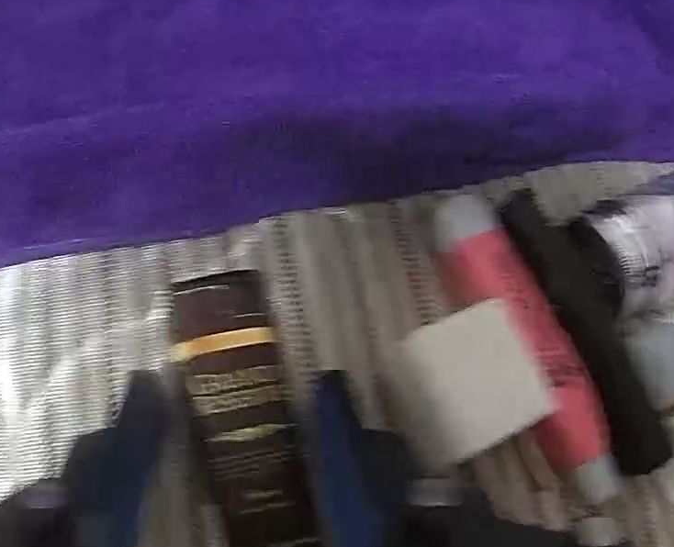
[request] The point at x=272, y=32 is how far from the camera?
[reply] 18.1 centimetres, roughly.
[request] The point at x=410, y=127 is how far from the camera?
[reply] 13.4 centimetres, roughly.
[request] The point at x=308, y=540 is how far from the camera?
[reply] 10.5 centimetres, roughly.
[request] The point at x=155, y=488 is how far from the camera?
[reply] 11.3 centimetres, roughly.
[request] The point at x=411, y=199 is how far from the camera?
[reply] 16.0 centimetres, roughly.
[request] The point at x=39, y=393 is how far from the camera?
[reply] 11.8 centimetres, roughly.
